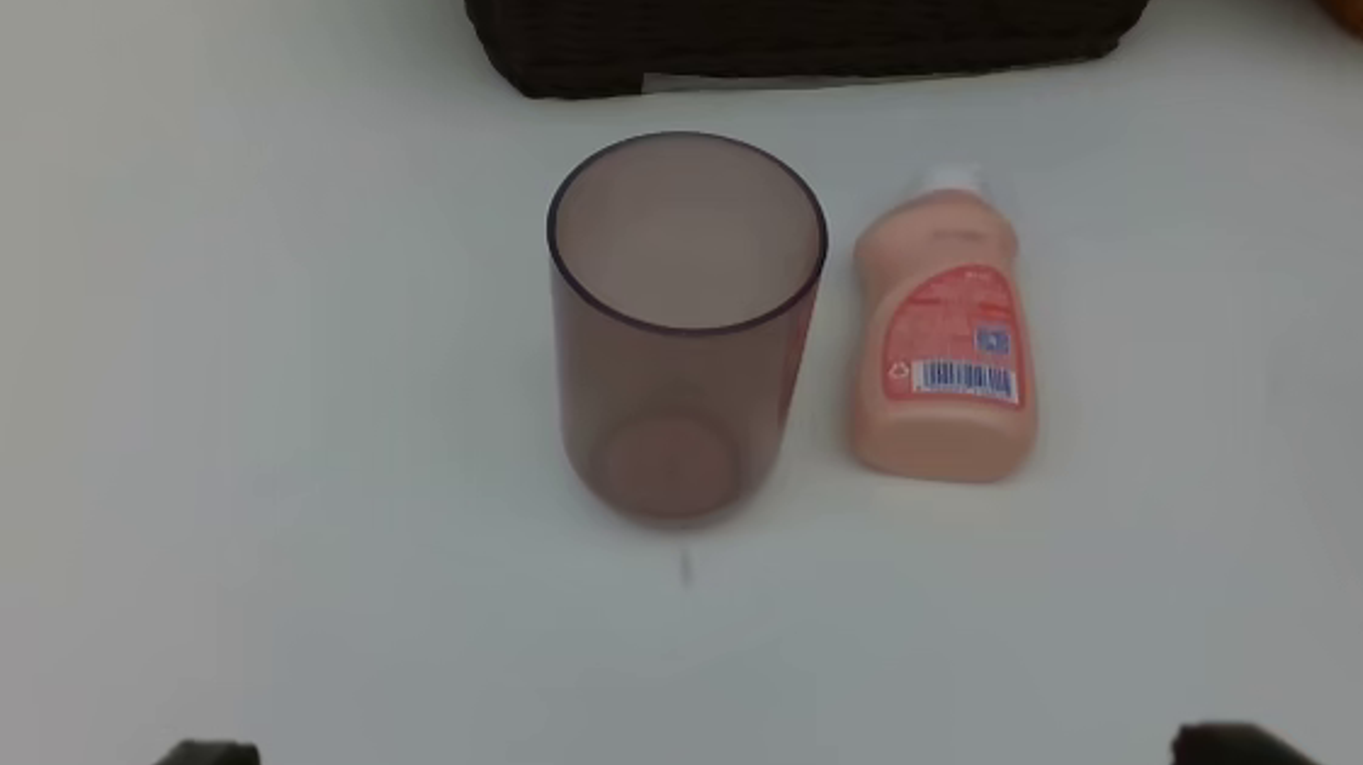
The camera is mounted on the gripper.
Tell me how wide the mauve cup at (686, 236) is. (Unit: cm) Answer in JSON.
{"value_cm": 6.1}
